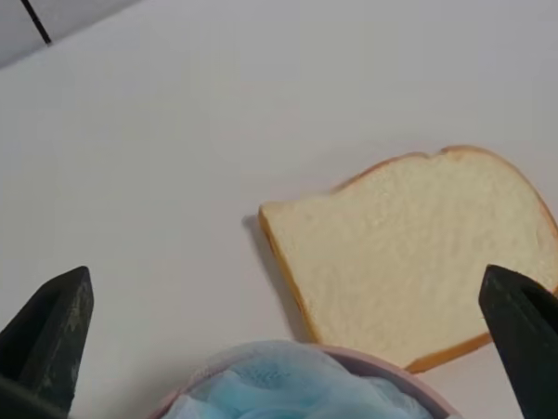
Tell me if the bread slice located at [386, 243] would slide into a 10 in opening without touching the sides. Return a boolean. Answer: true
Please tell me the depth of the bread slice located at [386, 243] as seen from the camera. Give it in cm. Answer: 30.0
